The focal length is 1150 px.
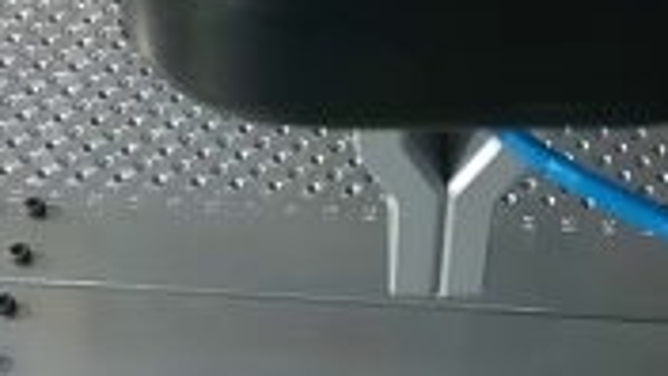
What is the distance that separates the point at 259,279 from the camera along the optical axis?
54.9 centimetres

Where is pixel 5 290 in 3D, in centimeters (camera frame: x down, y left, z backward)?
(4.8, 15.5, -54.5)

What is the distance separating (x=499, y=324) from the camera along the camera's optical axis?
0.533m

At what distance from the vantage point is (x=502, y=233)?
0.569 metres

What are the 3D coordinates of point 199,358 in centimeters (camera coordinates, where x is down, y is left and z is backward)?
(7.7, 6.1, -51.9)

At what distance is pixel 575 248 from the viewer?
0.563 m

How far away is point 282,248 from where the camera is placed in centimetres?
56.2

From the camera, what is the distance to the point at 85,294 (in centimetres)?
54.3

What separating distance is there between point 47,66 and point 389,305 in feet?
0.815

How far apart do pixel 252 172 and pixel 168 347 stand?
0.373ft

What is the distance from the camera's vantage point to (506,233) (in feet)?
1.867

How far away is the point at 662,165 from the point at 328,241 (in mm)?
182

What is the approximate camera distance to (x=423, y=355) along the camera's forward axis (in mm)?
521

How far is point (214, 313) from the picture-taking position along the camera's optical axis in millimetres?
536

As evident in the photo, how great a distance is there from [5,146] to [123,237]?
0.301 ft

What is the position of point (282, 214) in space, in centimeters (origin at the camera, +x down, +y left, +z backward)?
(1.3, 2.6, -57.7)
